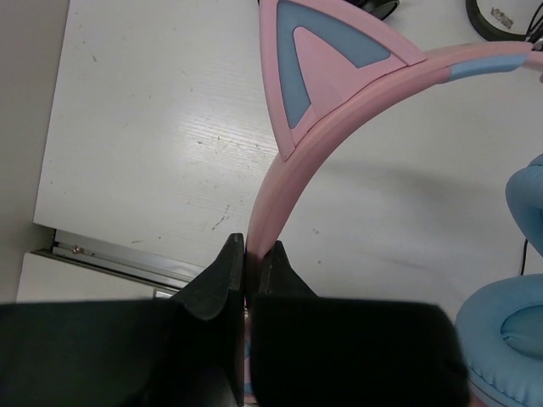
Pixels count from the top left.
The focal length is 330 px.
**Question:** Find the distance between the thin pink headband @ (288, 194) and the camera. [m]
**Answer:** ~0.118 meters

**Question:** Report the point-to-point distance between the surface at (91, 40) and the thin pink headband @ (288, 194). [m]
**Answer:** ~0.460 meters

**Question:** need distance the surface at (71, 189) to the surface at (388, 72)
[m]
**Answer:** ~0.473 meters

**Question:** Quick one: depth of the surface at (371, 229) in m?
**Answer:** ~0.423 meters

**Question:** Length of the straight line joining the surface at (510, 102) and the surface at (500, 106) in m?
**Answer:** ~0.012 meters

